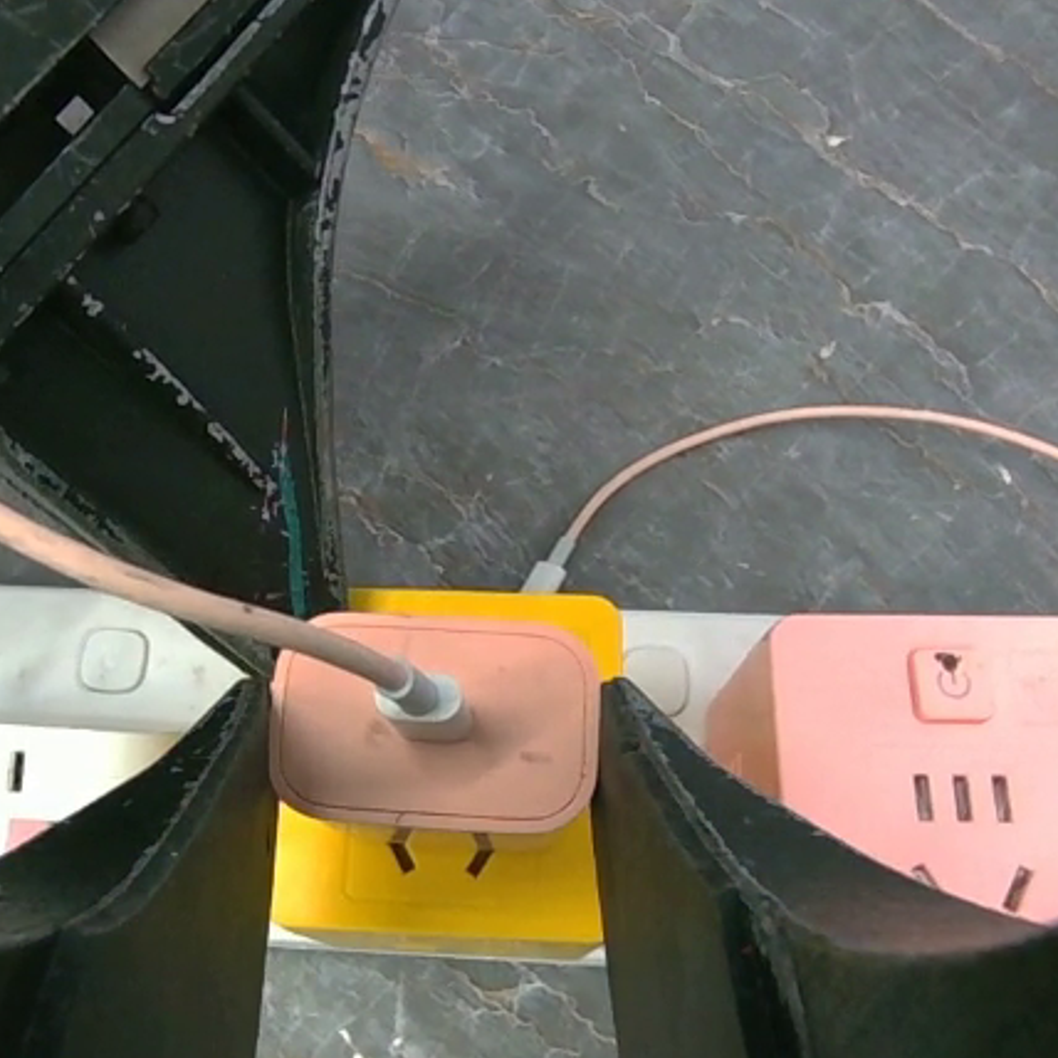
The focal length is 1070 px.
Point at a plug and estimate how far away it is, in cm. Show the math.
Pixel: (495, 779)
Edges: (430, 828), (439, 618)
Span in pixels = sqrt((439 - 430)^2 + (828 - 618)^2) = 210 px
Real span ≈ 2.7 cm
Depth = focal length * real span / span in pixels = 1070 * 2.7 / 210 = 13.8 cm
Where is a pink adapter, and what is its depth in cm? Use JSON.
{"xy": [930, 730], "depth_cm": 17.8}
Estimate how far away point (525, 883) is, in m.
0.171
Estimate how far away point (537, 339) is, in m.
0.314
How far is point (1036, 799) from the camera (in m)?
0.172
